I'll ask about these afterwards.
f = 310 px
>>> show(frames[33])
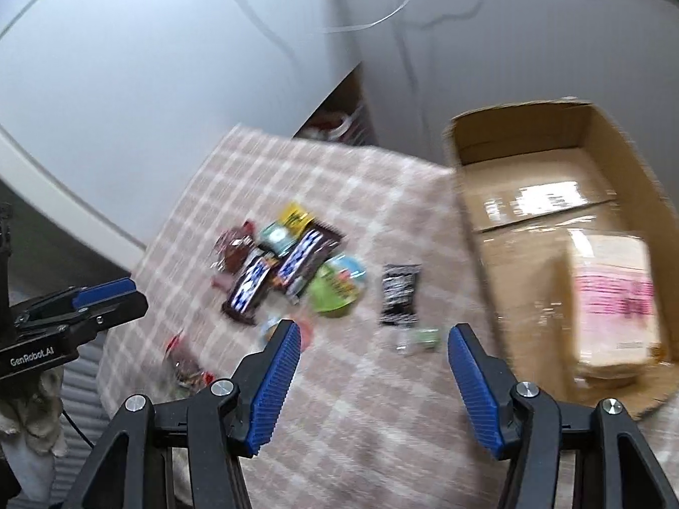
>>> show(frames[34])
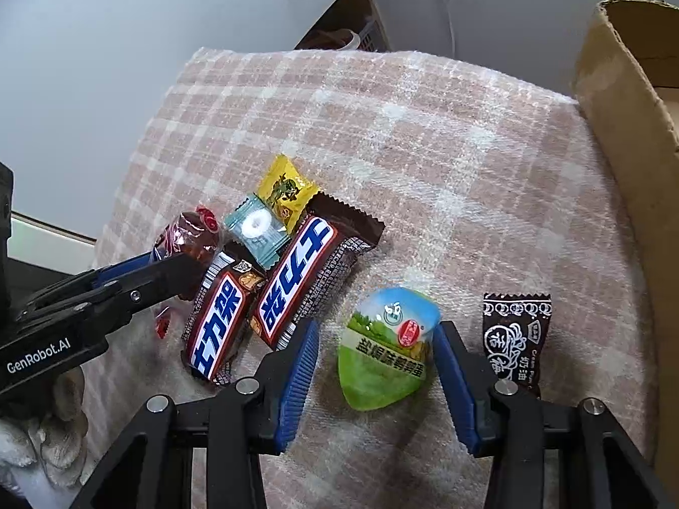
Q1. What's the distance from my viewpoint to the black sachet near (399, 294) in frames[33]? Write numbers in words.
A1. Twenty-five centimetres.

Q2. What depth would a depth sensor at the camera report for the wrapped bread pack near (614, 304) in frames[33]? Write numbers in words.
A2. Seventeen centimetres.

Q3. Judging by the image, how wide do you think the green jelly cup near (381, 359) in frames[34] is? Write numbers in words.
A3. Three centimetres.

